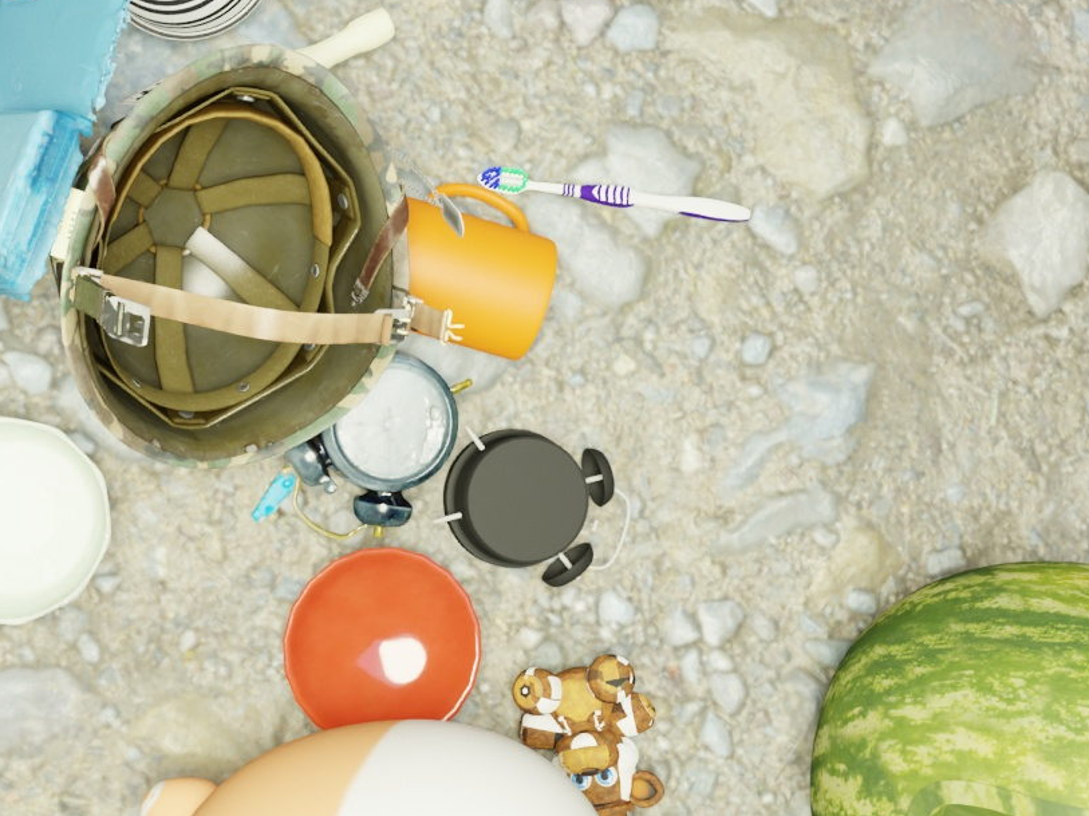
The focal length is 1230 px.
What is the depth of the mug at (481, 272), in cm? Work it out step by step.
Opposite edges: (483, 187), (483, 352)
Real size ~ 10.2 cm
Apparent size = 352 - 187 = 165 px
Distance = focal length * real size / apparent size = 1230 * 10.2 / 165 = 76.0 cm
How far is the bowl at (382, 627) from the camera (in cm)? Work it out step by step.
Opposite edges: (282, 638), (481, 638)
Real size ~ 12.3 cm
Apparent size = 481 - 282 = 199 px
Distance = focal length * real size / apparent size = 1230 * 12.3 / 199 = 76.0 cm
